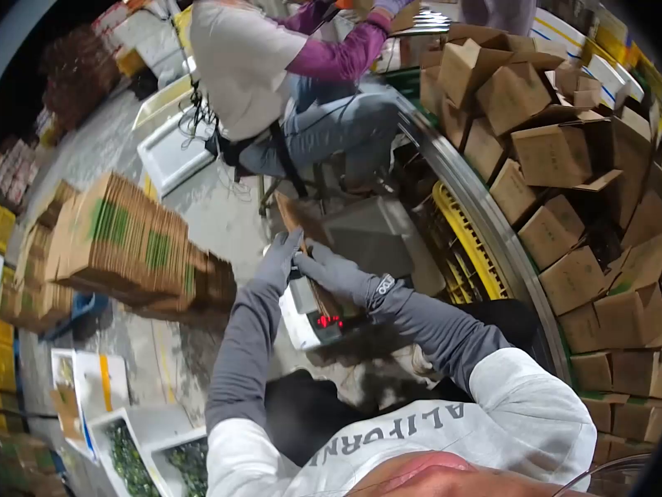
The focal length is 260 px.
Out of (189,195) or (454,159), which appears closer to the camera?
(454,159)

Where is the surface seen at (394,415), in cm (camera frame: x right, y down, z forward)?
(8.6, 21.3, 27.0)

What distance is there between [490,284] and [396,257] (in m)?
0.25

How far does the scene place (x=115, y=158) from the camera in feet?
4.83

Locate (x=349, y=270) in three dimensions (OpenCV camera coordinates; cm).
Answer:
(3.0, 3.4, 40.0)

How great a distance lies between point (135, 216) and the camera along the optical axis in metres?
0.43

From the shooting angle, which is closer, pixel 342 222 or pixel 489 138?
pixel 489 138

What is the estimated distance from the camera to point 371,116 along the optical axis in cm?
56.3

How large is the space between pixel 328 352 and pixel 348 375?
9.9 centimetres

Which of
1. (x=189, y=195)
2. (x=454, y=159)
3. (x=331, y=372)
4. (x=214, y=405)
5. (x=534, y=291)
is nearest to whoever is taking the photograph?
(x=214, y=405)

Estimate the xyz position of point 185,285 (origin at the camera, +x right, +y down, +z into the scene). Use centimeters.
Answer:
(-40.3, 10.1, 62.2)

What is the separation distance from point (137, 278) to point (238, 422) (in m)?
0.37

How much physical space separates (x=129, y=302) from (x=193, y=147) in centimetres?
80.1

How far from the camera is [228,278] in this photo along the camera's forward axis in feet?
2.88

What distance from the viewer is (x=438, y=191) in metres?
0.59

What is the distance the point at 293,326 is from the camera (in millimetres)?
711

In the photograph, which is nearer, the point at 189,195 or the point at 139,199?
the point at 139,199

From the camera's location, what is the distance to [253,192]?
105.5 cm

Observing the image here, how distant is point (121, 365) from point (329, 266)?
1.20 m

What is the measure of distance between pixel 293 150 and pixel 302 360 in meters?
0.65

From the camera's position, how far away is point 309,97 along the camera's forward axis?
0.78 metres

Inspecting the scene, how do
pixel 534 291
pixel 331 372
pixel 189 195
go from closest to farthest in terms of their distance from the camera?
1. pixel 534 291
2. pixel 331 372
3. pixel 189 195

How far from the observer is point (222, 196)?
1045mm
